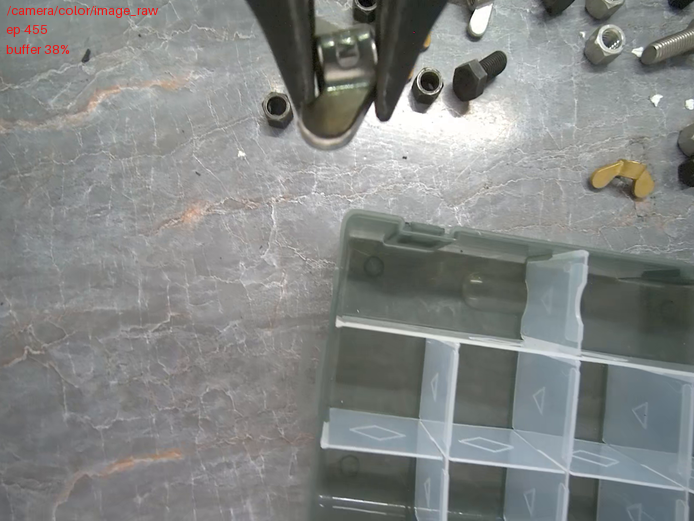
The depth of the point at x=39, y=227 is 8.9 in.
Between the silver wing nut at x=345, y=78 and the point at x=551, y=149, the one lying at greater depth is the point at x=551, y=149.
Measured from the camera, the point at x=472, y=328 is 8.9 in away.
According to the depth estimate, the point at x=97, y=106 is 9.2 in from the camera.
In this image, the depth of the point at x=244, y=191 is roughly 9.1 in.
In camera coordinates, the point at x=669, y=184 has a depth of 9.7 in.
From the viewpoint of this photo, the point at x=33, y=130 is 9.1 in away.
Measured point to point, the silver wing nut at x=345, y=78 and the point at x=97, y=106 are 10.0 in apart.
